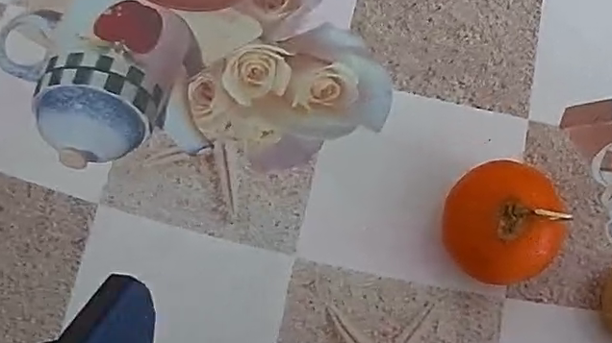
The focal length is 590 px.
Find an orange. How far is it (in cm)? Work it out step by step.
Pixel: (504, 212)
Edge pixels: (459, 265), (547, 178)
Size in pixels = √((547 − 459)² + (265 − 178)²) = 124 px
Actual size ≈ 3.4 cm
Depth = focal length × actual size / size in pixels = 590 × 3.4 / 124 = 16.2 cm
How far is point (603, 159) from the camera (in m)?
0.192
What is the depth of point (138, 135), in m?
0.176
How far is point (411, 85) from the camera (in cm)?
19.4
